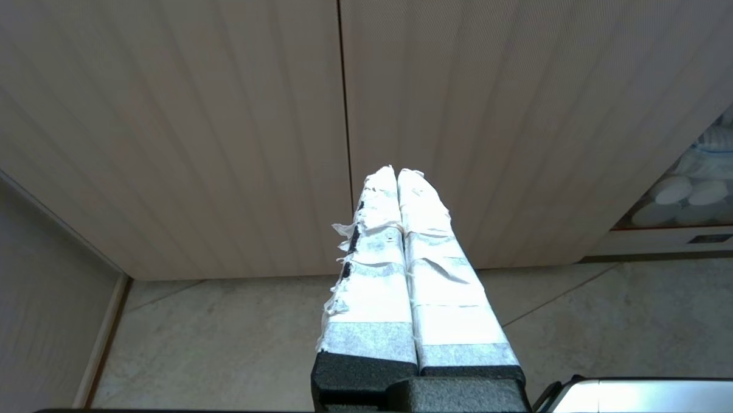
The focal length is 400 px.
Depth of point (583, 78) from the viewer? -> 38.8 centimeters
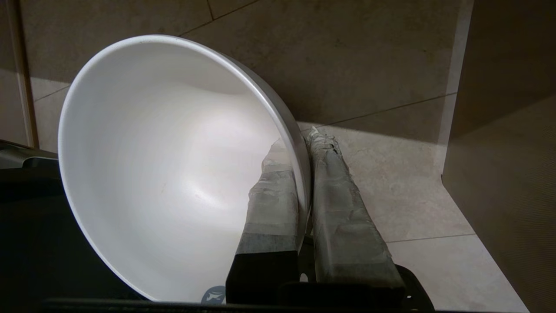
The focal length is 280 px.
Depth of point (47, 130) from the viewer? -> 100.4 centimeters
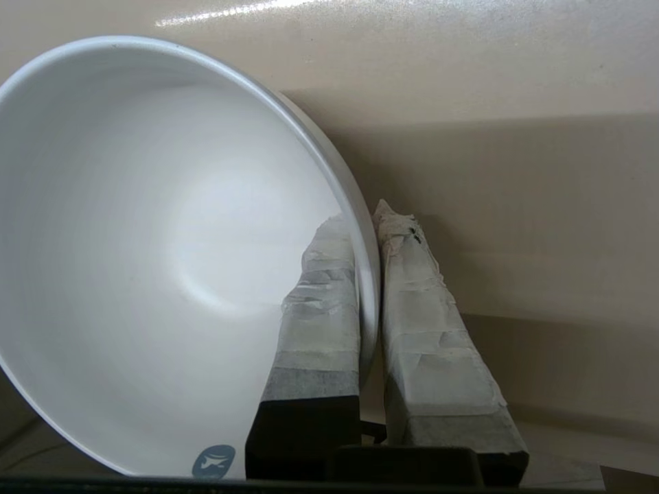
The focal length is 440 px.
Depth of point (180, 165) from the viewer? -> 15.5 centimeters
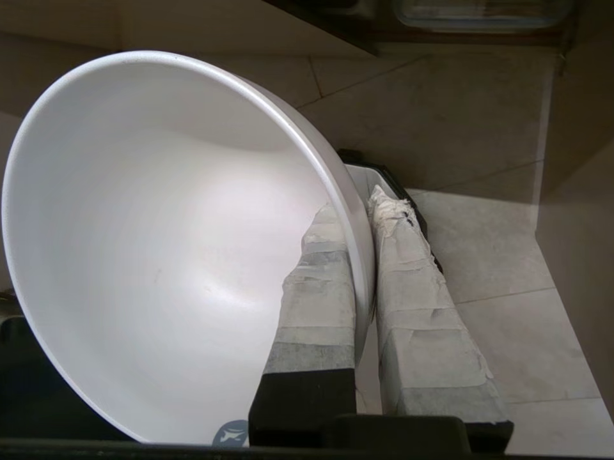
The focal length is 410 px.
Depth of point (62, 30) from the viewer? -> 92.2 centimeters
